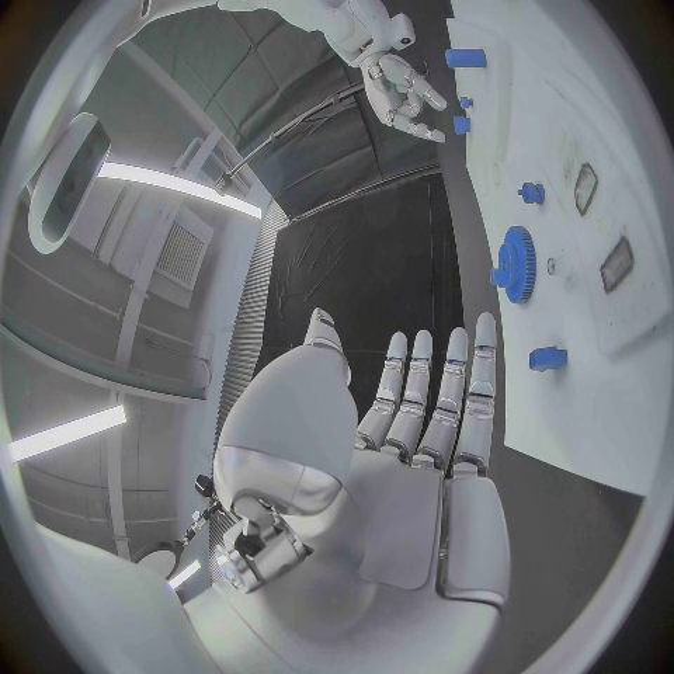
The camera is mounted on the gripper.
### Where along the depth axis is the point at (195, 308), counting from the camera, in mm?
1929 mm.

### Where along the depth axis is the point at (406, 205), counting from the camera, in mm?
906 mm.

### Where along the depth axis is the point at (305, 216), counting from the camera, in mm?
1458 mm.

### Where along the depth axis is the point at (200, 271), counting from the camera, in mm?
1897 mm.

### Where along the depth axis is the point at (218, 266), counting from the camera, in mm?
1981 mm.

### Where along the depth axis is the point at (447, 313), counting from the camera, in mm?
700 mm.

